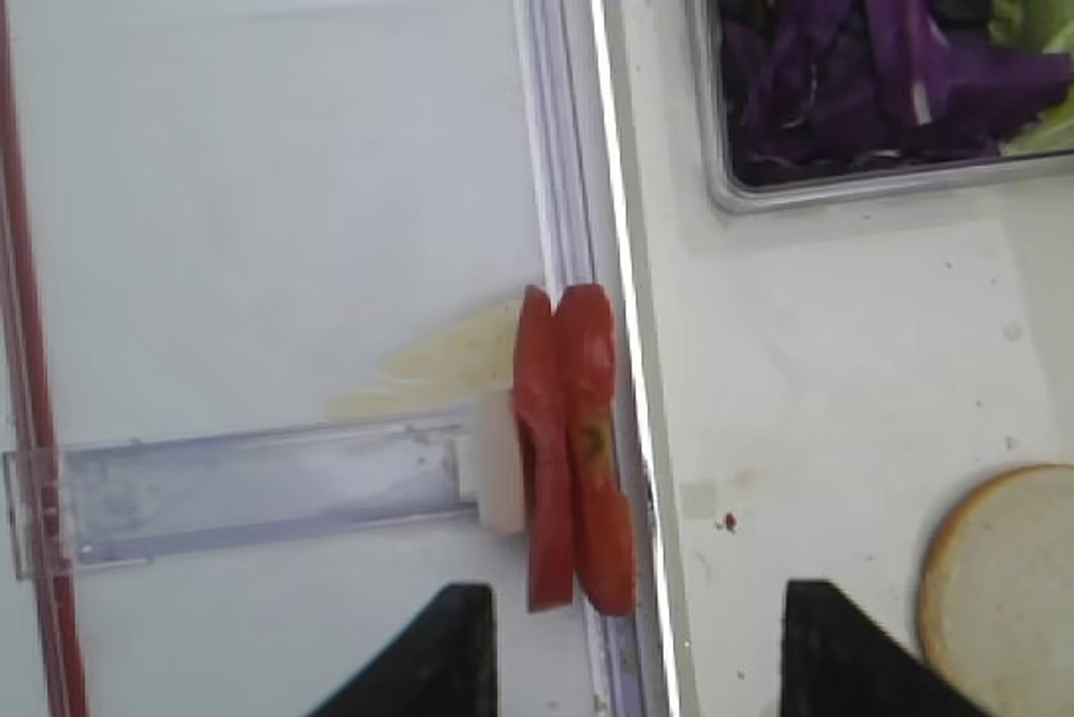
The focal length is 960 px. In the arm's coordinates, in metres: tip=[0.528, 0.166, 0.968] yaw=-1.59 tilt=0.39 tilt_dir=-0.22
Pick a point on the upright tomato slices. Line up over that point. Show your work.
Upright tomato slices: pixel (579, 451)
Spot straight below the gripper: (593, 541)
Error right in the image ≈ -0.003 m
Error up in the image ≈ 0.024 m
Image right, in the arm's axes = (cos(yaw), sin(yaw)) = (cos(-1.59), sin(-1.59)) = (-0.019, -1.000)
Image up, in the arm's axes = (-sin(yaw), cos(yaw)) = (1.000, -0.019)
Move = error right × image right + error up × image up = -0.003 × (-0.019, -1.000) + 0.024 × (1.000, -0.019) = (0.024, 0.003) m
Target = tip + move = (0.528, 0.166) + (0.024, 0.003) = (0.552, 0.169) m
Length of the move = √(0.024² + 0.003²) = 0.024 m
Lined up to begin with (within 0.02 m)? 0.024 ≥ 0.02, so no
